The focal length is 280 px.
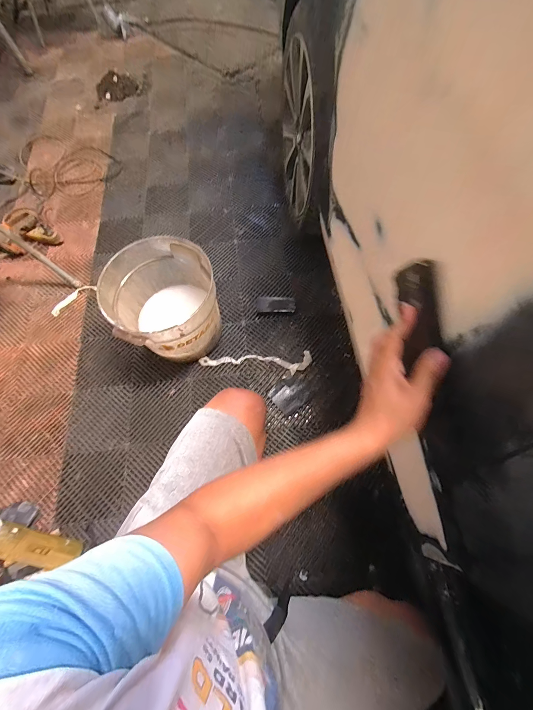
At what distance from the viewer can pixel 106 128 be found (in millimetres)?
1501

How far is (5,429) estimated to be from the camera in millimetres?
907

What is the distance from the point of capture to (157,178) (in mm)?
1357

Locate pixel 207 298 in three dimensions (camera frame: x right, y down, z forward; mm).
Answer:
(-157, -150, 751)

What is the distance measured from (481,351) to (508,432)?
81 mm

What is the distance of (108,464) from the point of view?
2.835 feet

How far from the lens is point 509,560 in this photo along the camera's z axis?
0.298 m

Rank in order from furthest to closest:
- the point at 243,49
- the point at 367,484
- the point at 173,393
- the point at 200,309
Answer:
the point at 243,49
the point at 173,393
the point at 367,484
the point at 200,309

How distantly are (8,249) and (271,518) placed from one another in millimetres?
1432

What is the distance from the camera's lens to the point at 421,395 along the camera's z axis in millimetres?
325

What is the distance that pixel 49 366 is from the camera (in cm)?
98.4

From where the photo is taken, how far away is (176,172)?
1.379m

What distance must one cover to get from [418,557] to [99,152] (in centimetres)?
206.3

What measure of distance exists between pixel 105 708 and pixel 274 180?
5.076 ft

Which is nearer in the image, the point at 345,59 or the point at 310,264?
the point at 345,59

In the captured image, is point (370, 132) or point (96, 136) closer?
point (370, 132)

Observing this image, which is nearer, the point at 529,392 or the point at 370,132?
the point at 529,392

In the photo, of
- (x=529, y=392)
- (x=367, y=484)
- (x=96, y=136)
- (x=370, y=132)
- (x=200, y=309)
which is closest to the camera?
(x=529, y=392)

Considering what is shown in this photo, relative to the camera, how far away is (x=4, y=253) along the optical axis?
45.46 inches

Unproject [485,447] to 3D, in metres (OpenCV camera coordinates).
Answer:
(0.232, 0.098, 0.299)

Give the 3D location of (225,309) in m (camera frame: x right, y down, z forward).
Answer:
(-0.158, -0.176, 1.078)

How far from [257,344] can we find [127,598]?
84.5cm

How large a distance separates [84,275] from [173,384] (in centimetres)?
60.7
